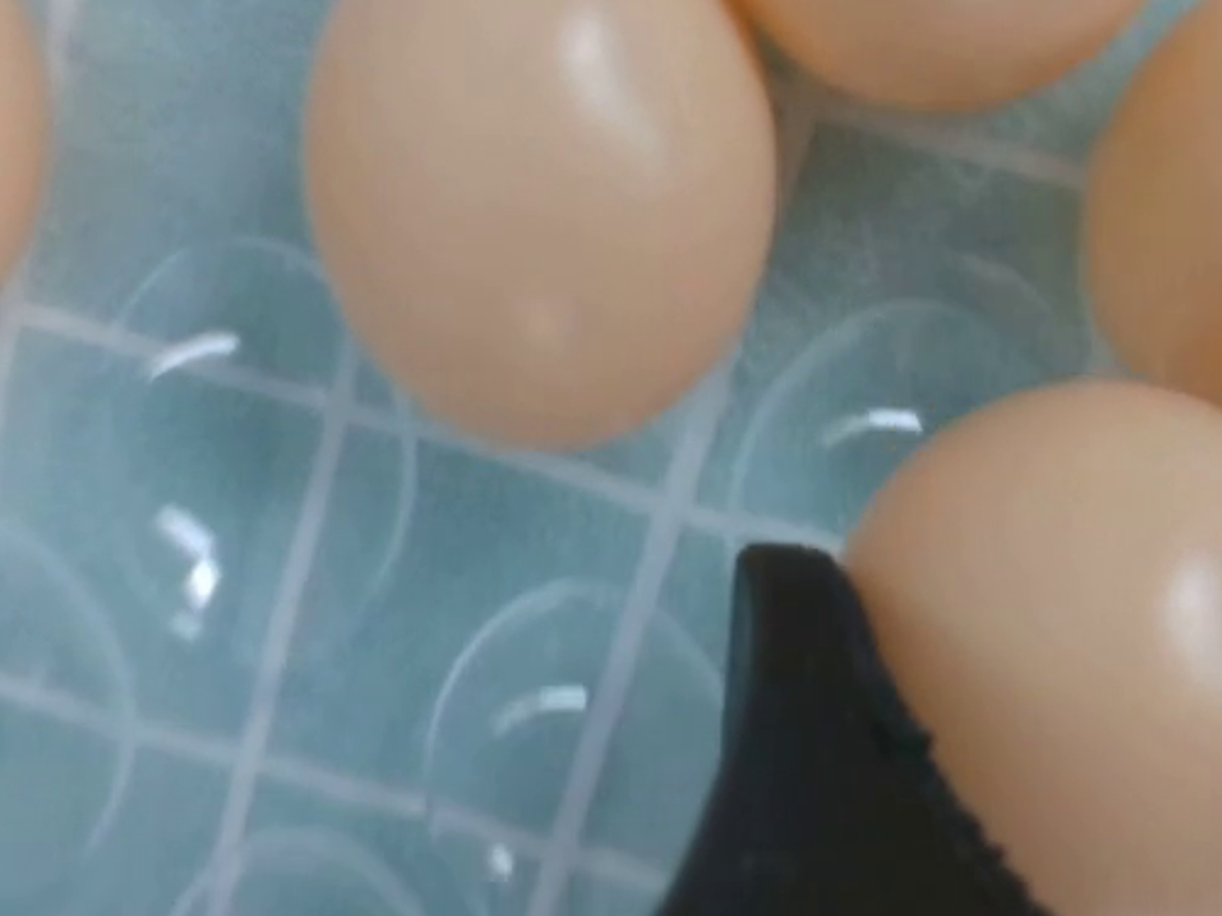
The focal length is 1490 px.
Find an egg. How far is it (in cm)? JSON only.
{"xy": [539, 155], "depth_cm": 11.5}
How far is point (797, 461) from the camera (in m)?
0.165
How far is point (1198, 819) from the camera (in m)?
0.096
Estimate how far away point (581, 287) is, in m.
0.118
